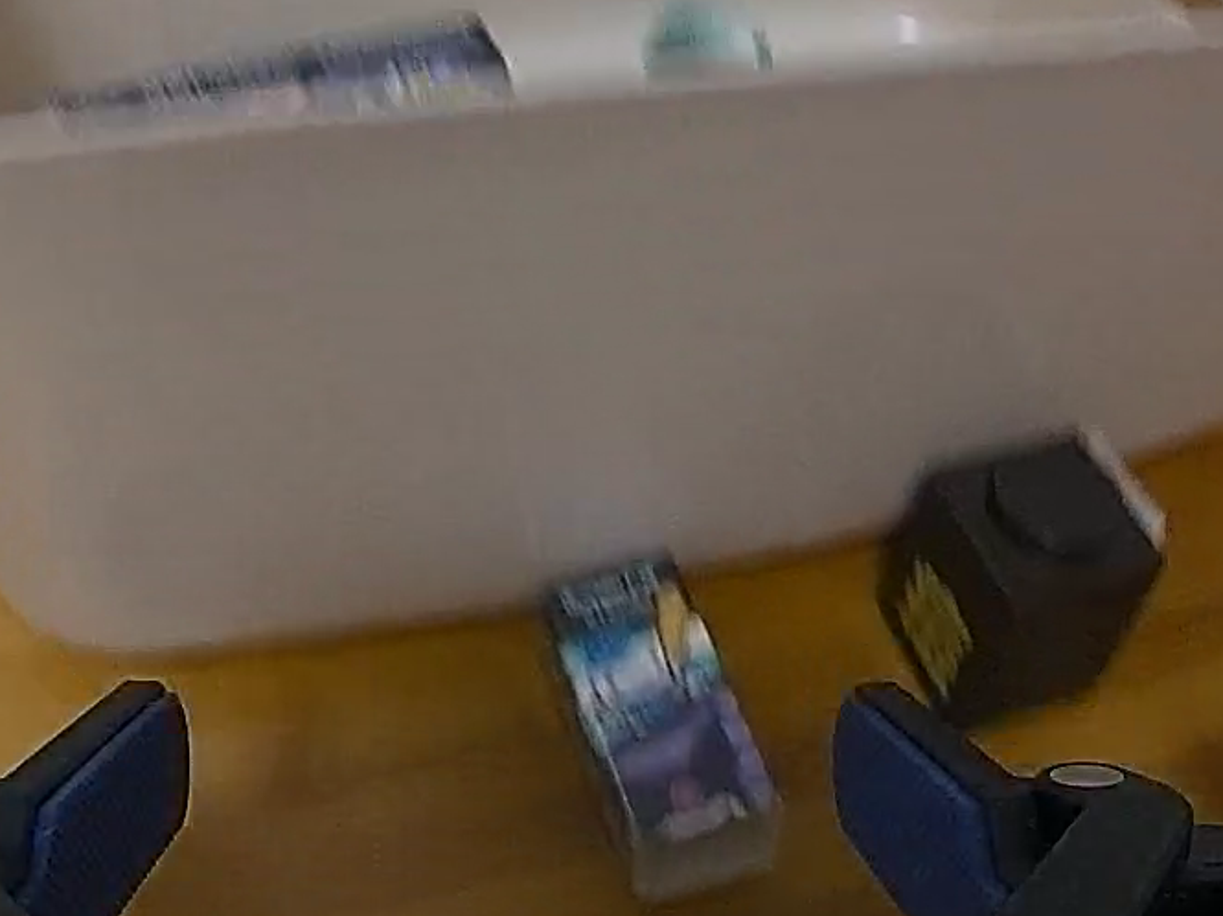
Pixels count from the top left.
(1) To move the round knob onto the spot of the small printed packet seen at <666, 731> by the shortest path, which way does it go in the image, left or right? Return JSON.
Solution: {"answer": "left"}
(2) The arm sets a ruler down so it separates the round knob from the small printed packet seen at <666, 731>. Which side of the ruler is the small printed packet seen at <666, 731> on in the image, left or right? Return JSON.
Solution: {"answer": "left"}
